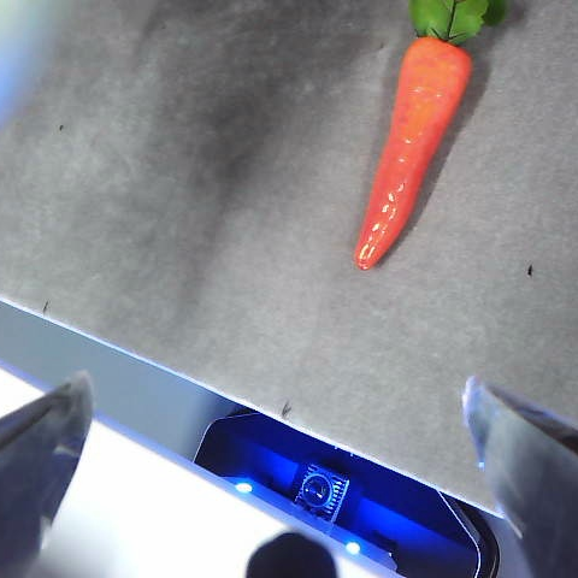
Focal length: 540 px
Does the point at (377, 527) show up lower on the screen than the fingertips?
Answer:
yes
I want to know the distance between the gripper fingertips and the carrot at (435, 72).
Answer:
246 millimeters
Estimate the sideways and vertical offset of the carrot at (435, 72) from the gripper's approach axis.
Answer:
right 87 millimeters, up 74 millimeters
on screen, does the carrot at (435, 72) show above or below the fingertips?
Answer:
above
